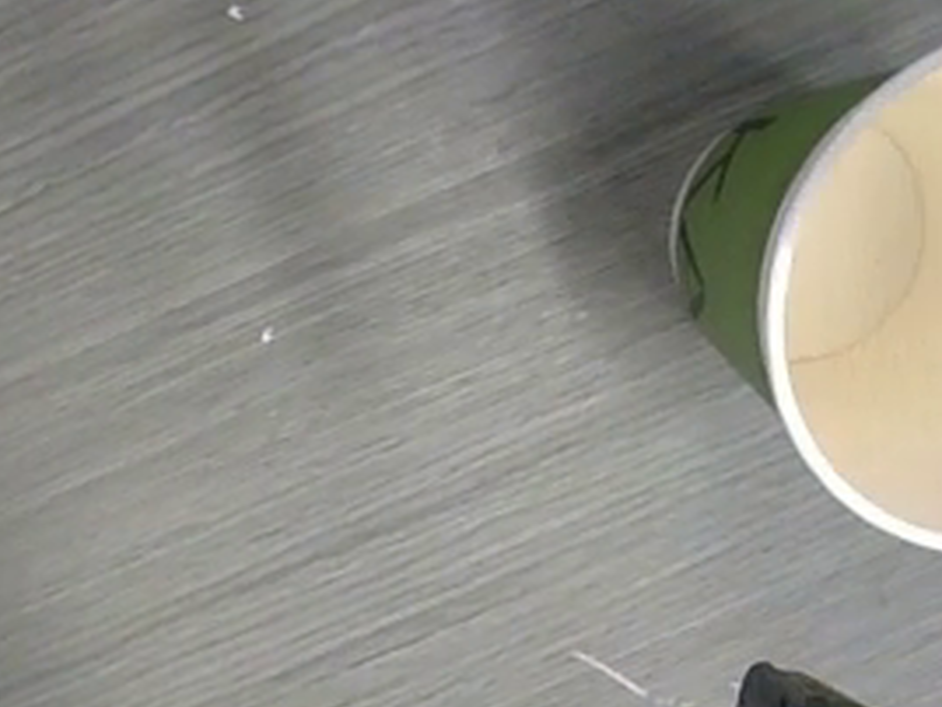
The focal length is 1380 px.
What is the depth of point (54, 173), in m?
0.31
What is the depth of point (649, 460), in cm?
34.4
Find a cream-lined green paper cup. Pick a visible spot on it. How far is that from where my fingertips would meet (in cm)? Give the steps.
Where the fingertips would meet: at (357, 676), depth ~ 14.9 cm
Cream-lined green paper cup: at (863, 236), depth ~ 32.7 cm
Ahead = object depth - fingertip depth = 32.7 - 14.9 = 17.8 cm
Right of the fingertips ~ 11.7 cm
Down from the fingertips ~ -8.3 cm
Distance = sqrt(ahead**2 + right**2 + down**2) = sqrt(17.8**2 + 11.7**2 + (-8.3)**2) = 22.9 cm
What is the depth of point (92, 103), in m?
0.31
